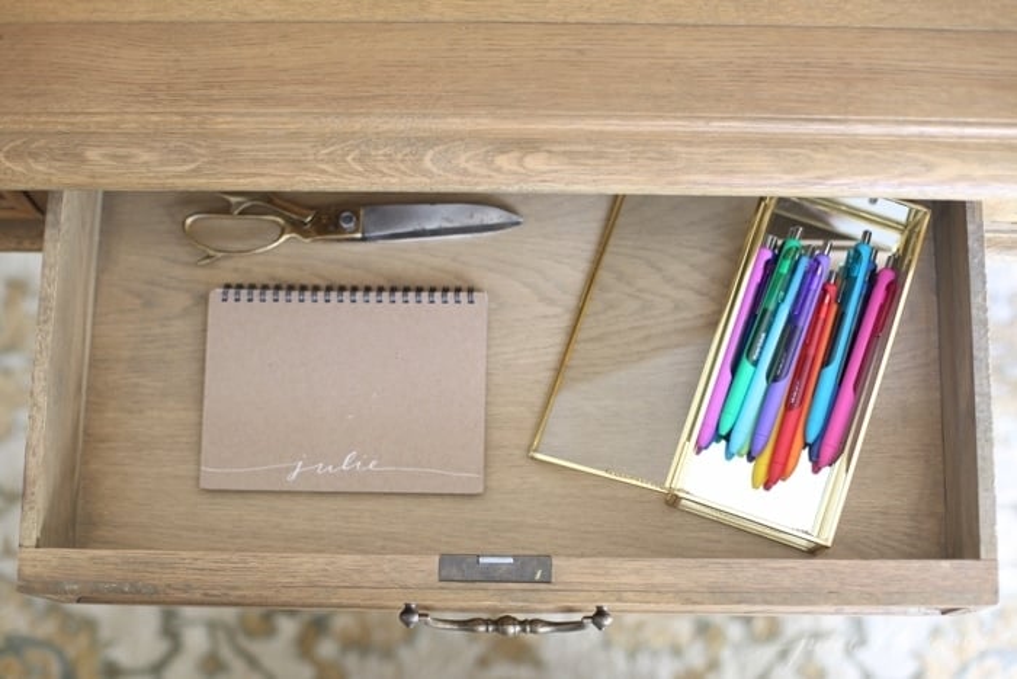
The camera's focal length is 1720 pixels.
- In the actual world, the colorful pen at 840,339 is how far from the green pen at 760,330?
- 5.2 centimeters.
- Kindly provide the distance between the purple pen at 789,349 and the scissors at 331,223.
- 31.7 centimeters.
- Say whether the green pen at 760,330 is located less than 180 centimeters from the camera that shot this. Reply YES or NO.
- YES.
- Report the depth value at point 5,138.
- 104.5 centimeters.
